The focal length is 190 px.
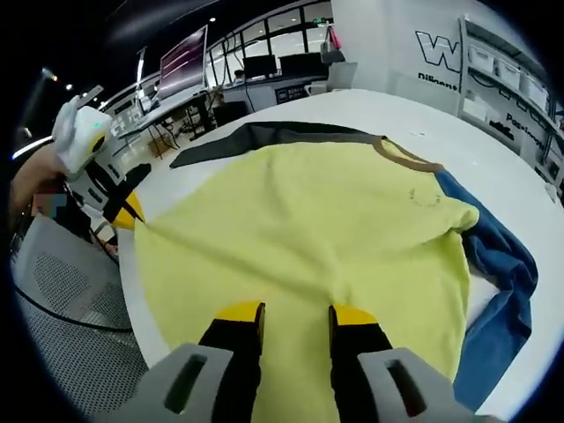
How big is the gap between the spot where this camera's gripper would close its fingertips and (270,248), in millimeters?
56

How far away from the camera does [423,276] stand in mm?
121

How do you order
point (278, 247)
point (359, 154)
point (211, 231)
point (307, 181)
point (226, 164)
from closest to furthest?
point (278, 247), point (211, 231), point (307, 181), point (359, 154), point (226, 164)

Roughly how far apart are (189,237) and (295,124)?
0.26 metres

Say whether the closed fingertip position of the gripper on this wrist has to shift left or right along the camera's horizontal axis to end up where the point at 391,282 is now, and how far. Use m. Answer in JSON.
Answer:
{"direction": "right", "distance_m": 0.065}

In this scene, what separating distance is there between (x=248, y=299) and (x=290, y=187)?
135mm

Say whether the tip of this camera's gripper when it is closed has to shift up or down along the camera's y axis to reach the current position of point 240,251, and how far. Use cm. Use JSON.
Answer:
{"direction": "up", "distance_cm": 2.7}

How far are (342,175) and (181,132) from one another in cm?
436.4

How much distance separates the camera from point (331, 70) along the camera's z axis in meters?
1.67

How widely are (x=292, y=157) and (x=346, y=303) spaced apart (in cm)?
21.3

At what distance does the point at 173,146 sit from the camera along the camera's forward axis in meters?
2.82

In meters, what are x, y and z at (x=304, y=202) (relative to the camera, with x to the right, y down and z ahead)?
(0.012, -0.019, 0.195)

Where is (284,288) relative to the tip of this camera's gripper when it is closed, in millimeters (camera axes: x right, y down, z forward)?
(-18, -4, 7)

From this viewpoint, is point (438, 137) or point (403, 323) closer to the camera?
point (403, 323)

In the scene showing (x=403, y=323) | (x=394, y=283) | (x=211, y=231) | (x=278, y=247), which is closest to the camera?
(x=403, y=323)

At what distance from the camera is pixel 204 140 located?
16.14 inches

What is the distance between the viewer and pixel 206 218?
200 mm

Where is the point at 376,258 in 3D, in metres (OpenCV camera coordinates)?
(0.068, 0.031, 0.138)

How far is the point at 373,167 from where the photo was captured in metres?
0.23

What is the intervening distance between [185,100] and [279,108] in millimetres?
298

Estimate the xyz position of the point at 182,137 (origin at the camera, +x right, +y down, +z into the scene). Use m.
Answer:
(-2.255, -1.711, 3.031)

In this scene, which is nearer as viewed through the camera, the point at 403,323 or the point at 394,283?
the point at 403,323

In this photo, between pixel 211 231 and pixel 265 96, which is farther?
pixel 265 96

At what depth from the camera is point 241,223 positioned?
18.9cm

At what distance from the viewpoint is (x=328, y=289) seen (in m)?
0.13

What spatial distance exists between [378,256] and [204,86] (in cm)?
60.7

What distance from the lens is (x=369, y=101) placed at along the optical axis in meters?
0.55
